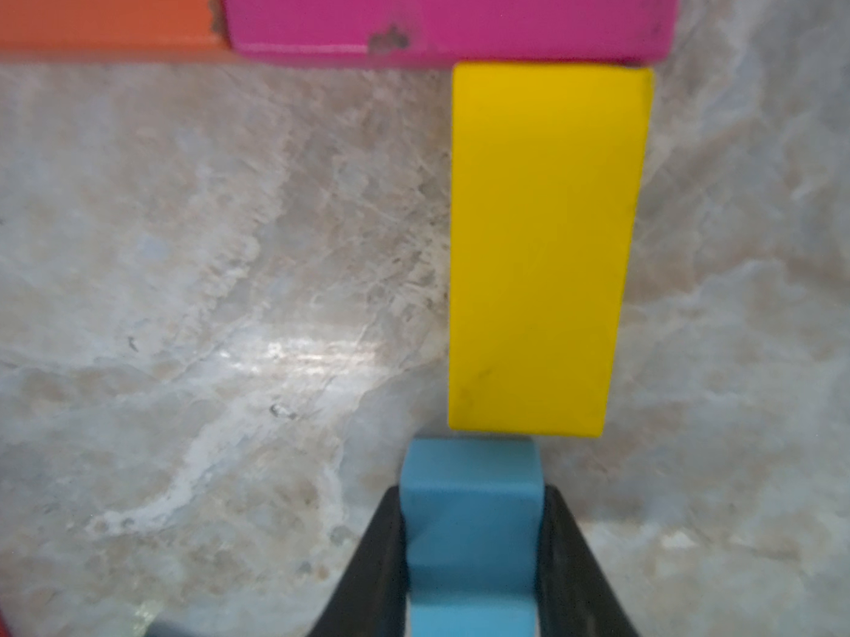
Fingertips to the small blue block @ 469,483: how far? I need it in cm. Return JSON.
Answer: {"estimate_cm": 1.9}
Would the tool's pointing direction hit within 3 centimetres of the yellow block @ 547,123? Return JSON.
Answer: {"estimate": false}
